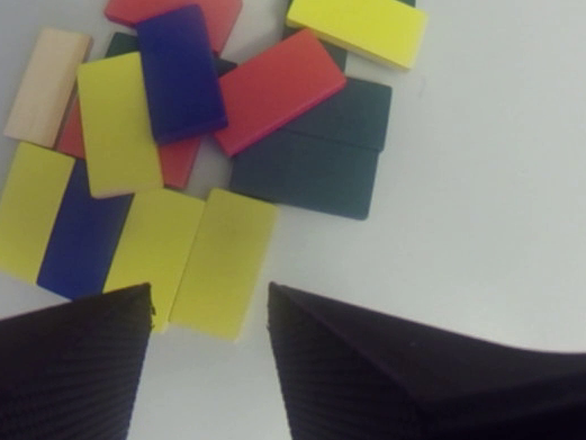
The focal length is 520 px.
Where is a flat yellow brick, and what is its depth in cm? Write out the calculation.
Location: (225, 253)
Opposite edges: (202, 332), (246, 197)
Size in the image = sqrt((246 - 202)**2 + (332 - 197)**2) = 142 px
Real size ~ 4.1 cm
Depth = focal length * real size / size in the image = 520 * 4.1 / 142 = 15.0 cm
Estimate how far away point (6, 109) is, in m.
0.17
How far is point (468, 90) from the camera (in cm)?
15.6
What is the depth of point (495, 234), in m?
0.15
